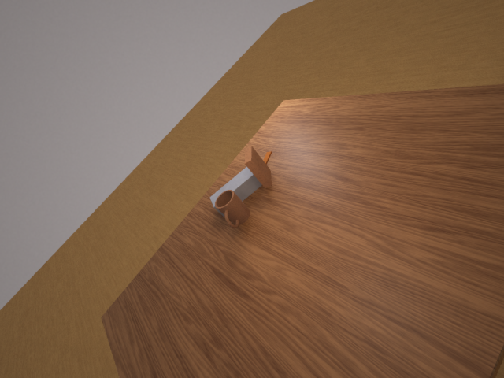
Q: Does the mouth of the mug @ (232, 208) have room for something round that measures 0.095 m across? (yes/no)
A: no
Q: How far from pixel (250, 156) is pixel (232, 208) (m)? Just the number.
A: 0.171
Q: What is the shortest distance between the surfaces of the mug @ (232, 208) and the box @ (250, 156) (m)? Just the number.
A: 0.085
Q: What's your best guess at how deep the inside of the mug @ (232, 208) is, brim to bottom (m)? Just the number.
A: 0.092
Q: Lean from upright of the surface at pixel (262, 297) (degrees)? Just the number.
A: 90
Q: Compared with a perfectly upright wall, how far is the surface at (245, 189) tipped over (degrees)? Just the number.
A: 0
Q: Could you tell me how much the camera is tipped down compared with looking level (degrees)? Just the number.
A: 34
